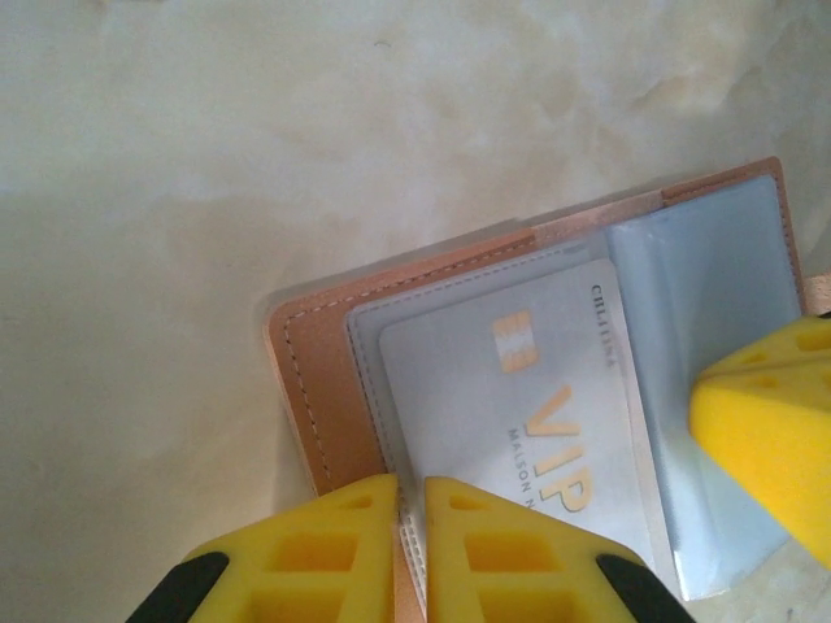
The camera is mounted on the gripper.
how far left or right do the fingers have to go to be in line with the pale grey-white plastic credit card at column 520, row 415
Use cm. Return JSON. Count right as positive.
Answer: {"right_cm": 2.2}
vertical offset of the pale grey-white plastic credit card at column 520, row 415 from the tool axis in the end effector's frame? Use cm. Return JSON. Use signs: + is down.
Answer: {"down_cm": -0.9}
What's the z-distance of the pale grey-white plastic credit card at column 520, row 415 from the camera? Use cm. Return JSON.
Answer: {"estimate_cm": 10.3}
